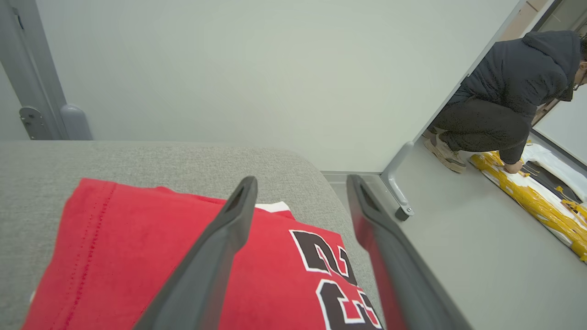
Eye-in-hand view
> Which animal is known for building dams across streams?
The beaver is known for building dams across streams.
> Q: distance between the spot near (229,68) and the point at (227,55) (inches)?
1.1 inches.
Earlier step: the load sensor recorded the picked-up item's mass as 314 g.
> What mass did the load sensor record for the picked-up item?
314 g
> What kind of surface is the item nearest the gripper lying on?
It is lying on a flat, speckled grey surface.
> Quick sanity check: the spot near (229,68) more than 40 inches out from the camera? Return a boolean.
False
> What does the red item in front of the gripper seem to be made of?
It seems to be made of fabric.
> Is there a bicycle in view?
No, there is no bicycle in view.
